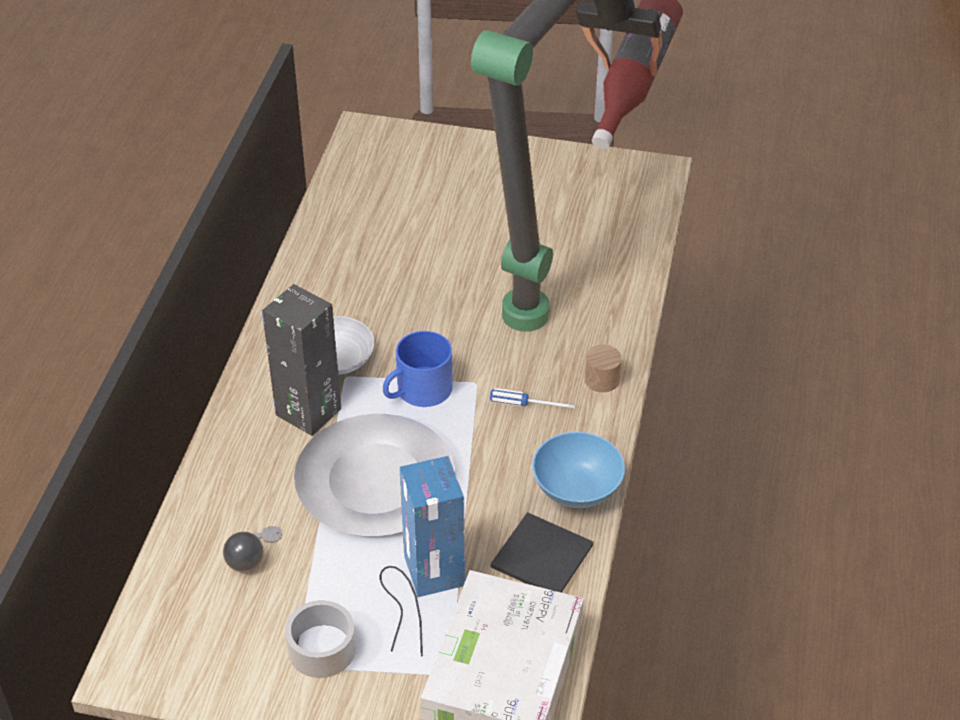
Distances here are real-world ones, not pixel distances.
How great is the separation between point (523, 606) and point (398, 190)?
0.959 metres

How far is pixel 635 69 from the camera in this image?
2634 mm

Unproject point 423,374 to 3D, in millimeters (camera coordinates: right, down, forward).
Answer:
(-85, 22, 2400)

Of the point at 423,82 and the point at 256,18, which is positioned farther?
the point at 256,18

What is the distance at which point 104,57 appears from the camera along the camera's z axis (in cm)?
442.5

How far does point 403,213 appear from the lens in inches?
109.29

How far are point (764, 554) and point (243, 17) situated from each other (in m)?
2.293

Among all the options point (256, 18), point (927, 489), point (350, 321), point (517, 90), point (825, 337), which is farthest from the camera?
point (256, 18)

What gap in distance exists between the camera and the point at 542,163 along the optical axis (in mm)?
2874

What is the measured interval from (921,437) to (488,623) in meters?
1.644

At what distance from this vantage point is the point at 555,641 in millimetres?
2084

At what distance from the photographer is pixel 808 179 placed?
405.6 cm

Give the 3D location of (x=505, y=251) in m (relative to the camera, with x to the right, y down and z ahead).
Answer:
(0.040, -0.169, 2.487)

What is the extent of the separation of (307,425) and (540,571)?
0.432 m

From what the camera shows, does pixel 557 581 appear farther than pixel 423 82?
No

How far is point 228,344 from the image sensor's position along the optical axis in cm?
281.1

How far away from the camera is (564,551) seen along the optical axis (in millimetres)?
2247
